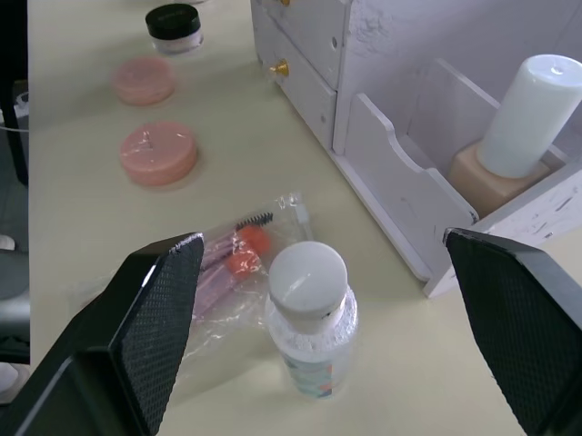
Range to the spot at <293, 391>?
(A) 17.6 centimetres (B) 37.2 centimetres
(A)
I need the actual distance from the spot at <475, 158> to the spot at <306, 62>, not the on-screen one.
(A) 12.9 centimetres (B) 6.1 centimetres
(A)
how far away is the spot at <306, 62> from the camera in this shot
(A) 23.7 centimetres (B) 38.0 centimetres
(A)
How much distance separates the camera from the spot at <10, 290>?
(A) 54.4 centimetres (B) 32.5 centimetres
(B)
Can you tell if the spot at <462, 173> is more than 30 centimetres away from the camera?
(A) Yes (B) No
(B)
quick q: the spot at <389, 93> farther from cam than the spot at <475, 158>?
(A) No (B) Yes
(B)
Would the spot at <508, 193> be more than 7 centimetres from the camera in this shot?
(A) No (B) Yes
(B)
